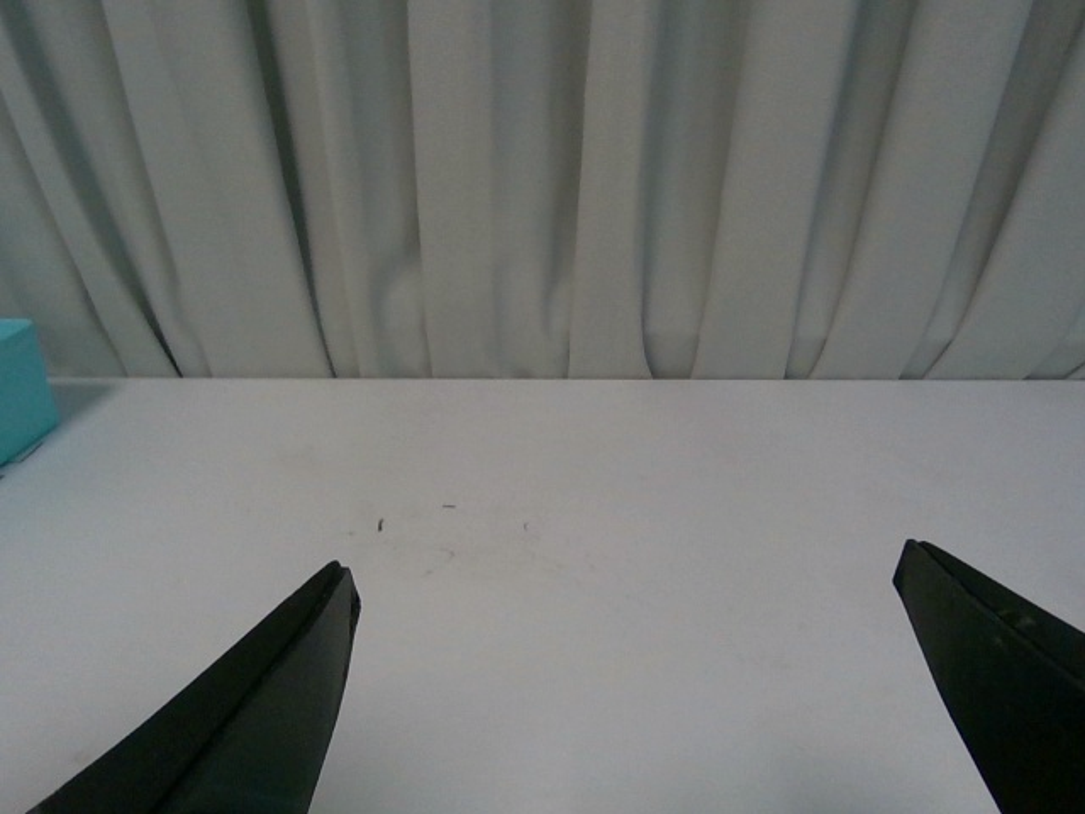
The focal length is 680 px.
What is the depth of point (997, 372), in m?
0.638
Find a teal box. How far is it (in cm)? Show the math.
Pixel: (31, 416)
Opposite edges: (29, 321), (29, 448)
Apparent size = 448 - 321 = 127 px
Real size ≈ 11.0 cm
Depth = focal length × real size / apparent size = 680 × 11.0 / 127 = 58.9 cm
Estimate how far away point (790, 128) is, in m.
0.501
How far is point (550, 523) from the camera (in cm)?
50.4
